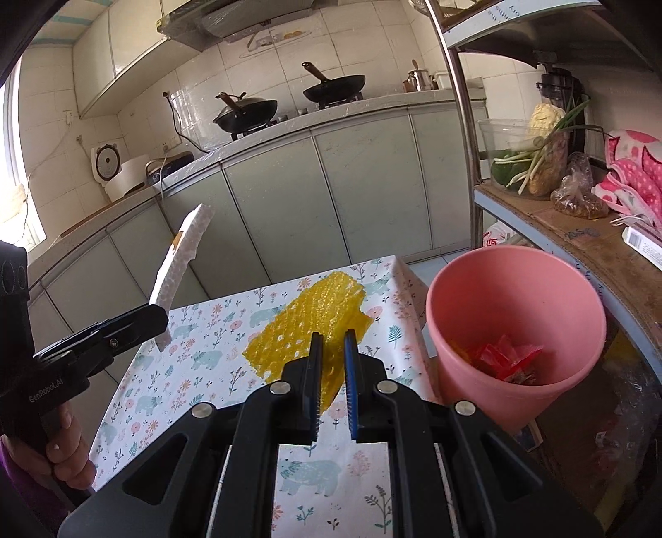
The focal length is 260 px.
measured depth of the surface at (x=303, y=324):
0.135 m.
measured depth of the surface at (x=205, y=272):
1.172 m.
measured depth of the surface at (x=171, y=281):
0.140 m.
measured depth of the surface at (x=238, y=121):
0.970 m.
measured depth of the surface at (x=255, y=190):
0.977 m.
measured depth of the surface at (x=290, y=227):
1.068 m.
